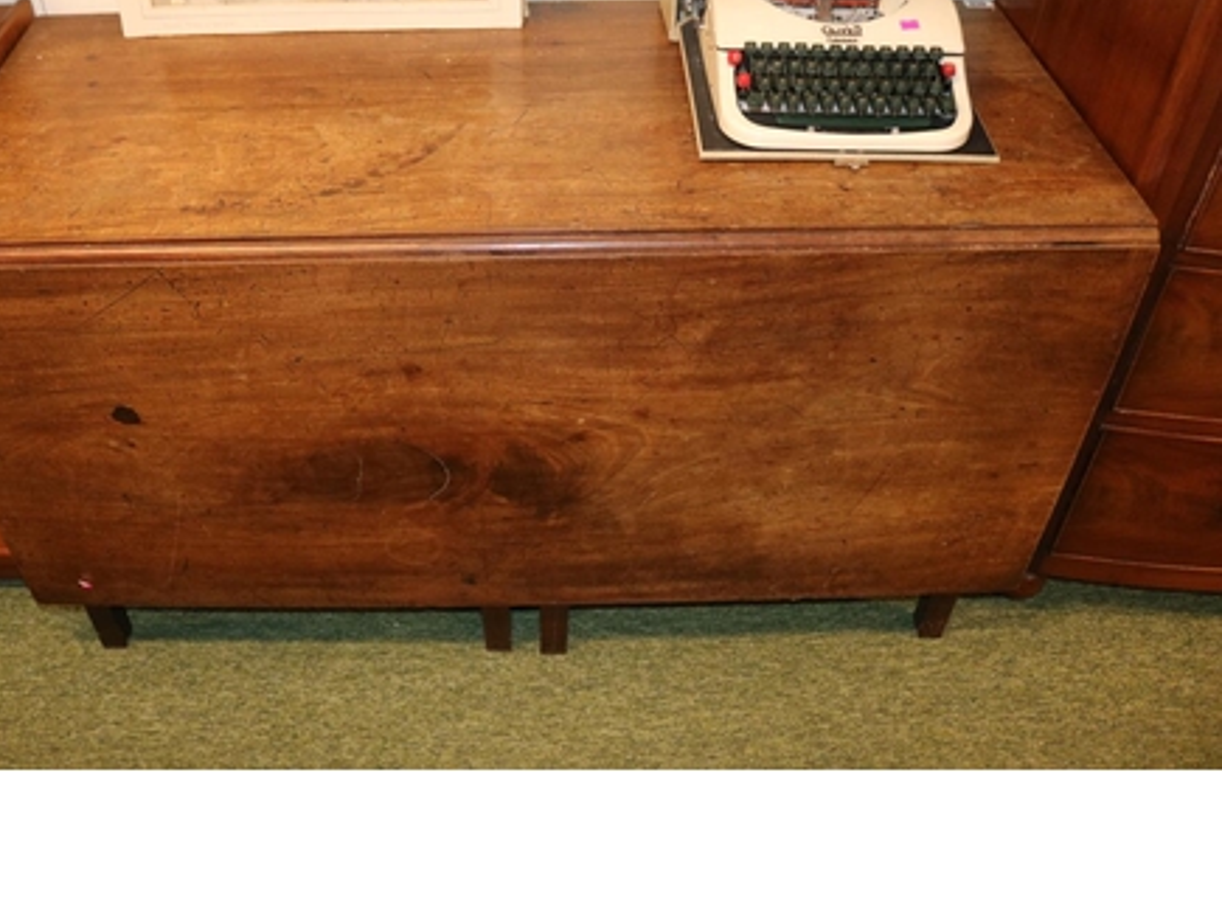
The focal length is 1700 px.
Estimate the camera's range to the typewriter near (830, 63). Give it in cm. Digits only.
184.0
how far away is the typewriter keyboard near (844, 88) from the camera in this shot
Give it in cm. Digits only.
182.0
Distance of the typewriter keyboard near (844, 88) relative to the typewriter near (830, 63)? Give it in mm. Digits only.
38
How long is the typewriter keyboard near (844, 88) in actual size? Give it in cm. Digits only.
23.5
